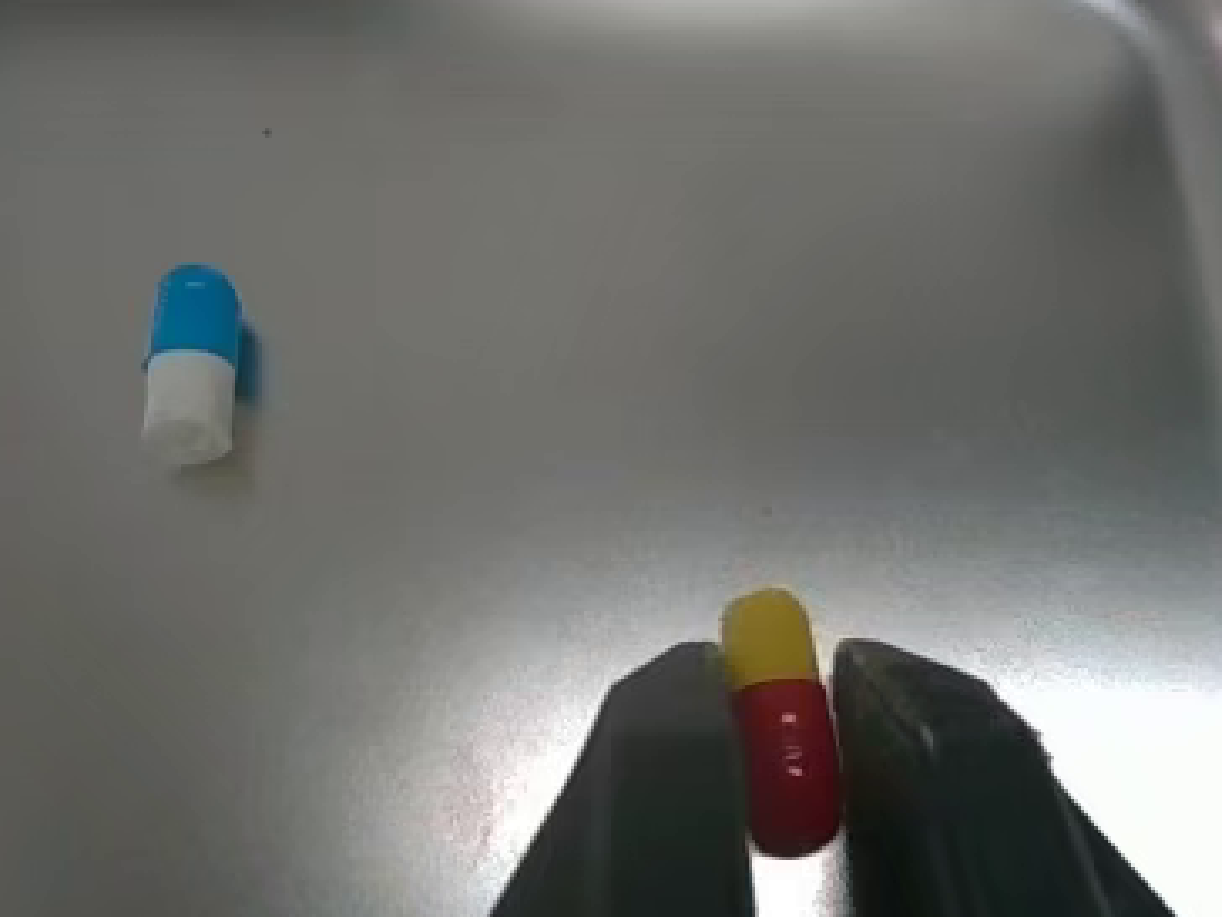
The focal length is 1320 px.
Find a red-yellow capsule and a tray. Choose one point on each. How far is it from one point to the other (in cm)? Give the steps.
Red-yellow capsule: pixel (783, 727), depth ≈ 9.5 cm
Tray: pixel (602, 122), depth ≈ 13.6 cm
Difference across the image ≈ 5.9 cm
Depth difference = 13.6 − 9.5 = 4.1 cm
Straight-line distance = √(difference across the image² + depth difference²) = √(5.9² + 4.1²) = 7.2 cm
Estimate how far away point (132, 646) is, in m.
0.111
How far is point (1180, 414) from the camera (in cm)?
11.6
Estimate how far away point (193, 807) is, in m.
0.104
